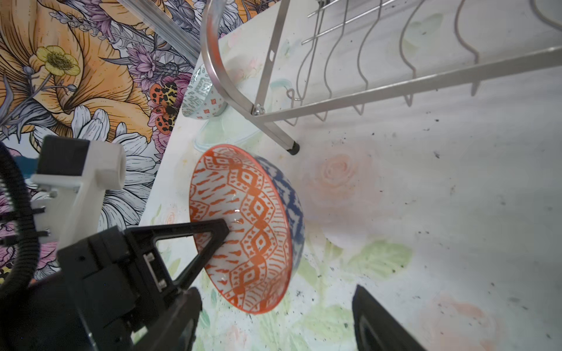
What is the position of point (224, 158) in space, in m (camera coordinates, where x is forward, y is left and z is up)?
(0.156, 0.041, 0.020)

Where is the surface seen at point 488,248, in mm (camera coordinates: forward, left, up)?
(134, -146, -40)

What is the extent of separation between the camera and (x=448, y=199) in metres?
0.15

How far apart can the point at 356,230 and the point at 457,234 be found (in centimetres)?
7.2

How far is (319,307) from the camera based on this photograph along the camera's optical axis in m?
0.19

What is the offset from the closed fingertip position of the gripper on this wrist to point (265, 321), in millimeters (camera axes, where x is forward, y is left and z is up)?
(131, 11, -96)

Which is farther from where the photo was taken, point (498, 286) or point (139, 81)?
point (139, 81)

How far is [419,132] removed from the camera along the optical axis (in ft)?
0.59

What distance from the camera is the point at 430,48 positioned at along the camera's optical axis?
0.19m

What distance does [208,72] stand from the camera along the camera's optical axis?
0.17 m

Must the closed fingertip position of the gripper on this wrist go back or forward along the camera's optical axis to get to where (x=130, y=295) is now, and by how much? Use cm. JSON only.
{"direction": "forward", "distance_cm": 2.3}

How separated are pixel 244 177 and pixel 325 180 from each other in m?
0.10

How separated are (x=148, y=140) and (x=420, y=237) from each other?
686 millimetres

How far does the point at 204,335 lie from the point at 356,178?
28.7 cm

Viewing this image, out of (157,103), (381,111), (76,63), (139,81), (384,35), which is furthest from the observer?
(157,103)

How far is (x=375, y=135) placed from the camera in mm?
203

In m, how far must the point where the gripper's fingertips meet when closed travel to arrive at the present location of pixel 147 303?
0.09

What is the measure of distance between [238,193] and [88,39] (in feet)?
2.00

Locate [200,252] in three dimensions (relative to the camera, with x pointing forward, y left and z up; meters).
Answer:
(0.173, 0.065, -0.055)

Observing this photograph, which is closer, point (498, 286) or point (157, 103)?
point (498, 286)

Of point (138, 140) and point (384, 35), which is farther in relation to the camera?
point (138, 140)

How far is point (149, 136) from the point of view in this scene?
1.954 feet

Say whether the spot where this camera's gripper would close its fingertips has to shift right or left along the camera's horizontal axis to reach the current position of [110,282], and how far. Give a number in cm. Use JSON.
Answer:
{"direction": "left", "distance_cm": 9.3}

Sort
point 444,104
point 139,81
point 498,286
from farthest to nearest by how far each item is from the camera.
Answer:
point 139,81, point 444,104, point 498,286

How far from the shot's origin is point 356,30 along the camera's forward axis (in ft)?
0.83

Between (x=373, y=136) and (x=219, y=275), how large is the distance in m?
0.20

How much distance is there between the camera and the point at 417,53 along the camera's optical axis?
0.651 ft
